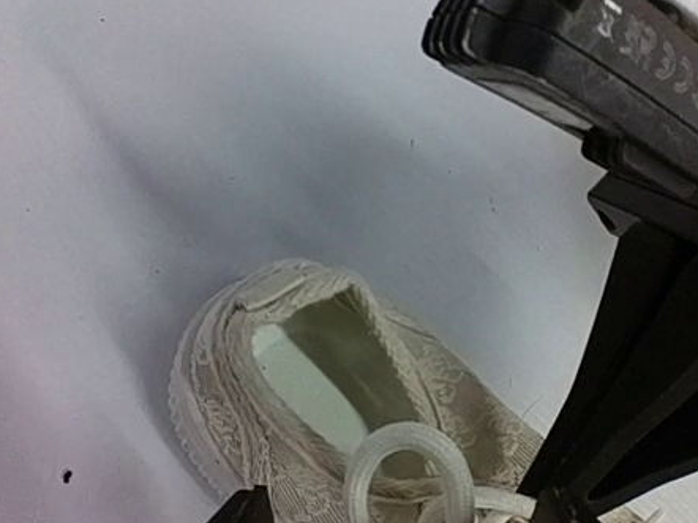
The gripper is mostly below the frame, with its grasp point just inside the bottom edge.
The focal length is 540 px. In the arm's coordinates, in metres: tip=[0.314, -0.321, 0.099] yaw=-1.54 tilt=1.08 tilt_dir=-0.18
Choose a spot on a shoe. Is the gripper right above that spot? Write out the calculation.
Shoe: pixel (313, 392)
Going straight down, the gripper lands at: (366, 521)
Gap right in the image ~ -0.011 m
Gap up in the image ~ 0.039 m
Image right, in the arm's axes = (cos(yaw), sin(yaw)) = (cos(-1.54), sin(-1.54)) = (0.031, -1.000)
Image up, in the arm's axes = (-sin(yaw), cos(yaw)) = (1.000, 0.031)
Move = gap right * image right + gap up * image up = -0.011 * (0.031, -1.000) + 0.039 * (1.000, 0.031) = (0.039, 0.012) m
New position = tip + move = (0.314, -0.321) + (0.039, 0.012) = (0.353, -0.309) m
Length of the move = sqrt(0.039**2 + 0.012**2) = 0.041 m
Lined up (within 0.02 m)? 0.041 >= 0.02, so no
